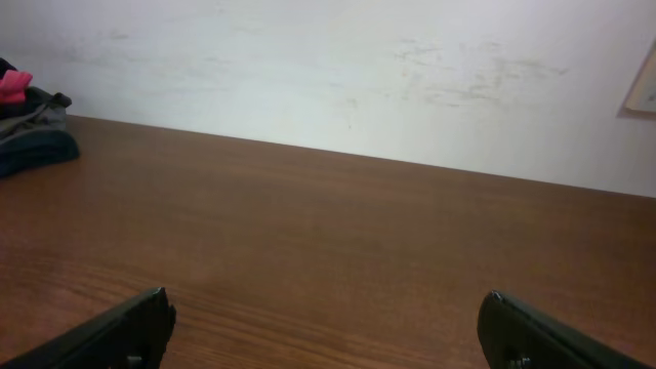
<question>Depth comparison between pixel (106, 220) and the white wall located at (359, 72): which is farther? Reply in plain English.</question>
<answer>The white wall located at (359, 72) is the more distant one.</answer>
<question>In this picture, how far from the camera is pixel (515, 174)? I need it in cm. Reply in plain English.</question>
<answer>Looks like 59.1 cm.</answer>
<question>Could you work out the distance between the white wall located at (359, 72) and pixel (101, 336)? I need it in cm. Reply in plain English.</question>
<answer>Around 55.4 cm, point to point.</answer>
<question>Depth reading at pixel (352, 179)? I need it in cm. Reply in plain English.</question>
<answer>It's about 54.1 cm away.</answer>
